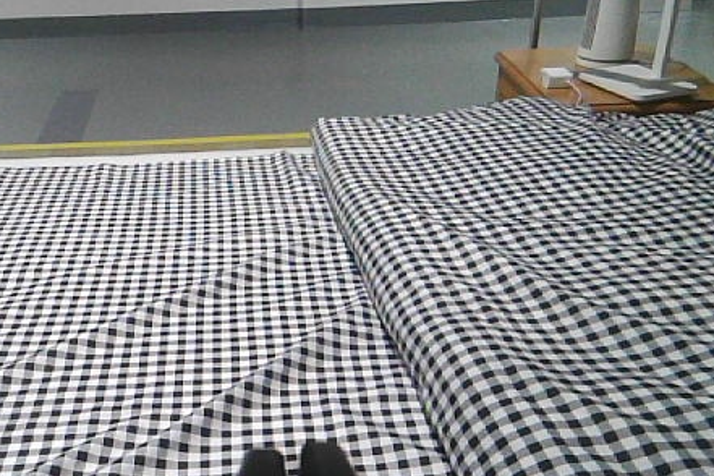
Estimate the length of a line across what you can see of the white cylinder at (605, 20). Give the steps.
Real size: about 11.5 cm
Edges: (587, 18), (637, 24)
Size in pixels = sqrt((637 - 587)^2 + (24 - 18)^2) = 50 px
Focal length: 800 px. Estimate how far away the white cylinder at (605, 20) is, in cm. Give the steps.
Depth = focal length * real size / size in pixels = 800 * 11.5 / 50 = 184.0 cm
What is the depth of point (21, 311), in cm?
102.9
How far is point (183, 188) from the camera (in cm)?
137.3
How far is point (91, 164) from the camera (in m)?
1.483
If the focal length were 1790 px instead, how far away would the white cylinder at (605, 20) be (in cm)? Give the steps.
Depth = focal length * real size / size in pixels = 1790 * 11.5 / 50 = 411.7 cm
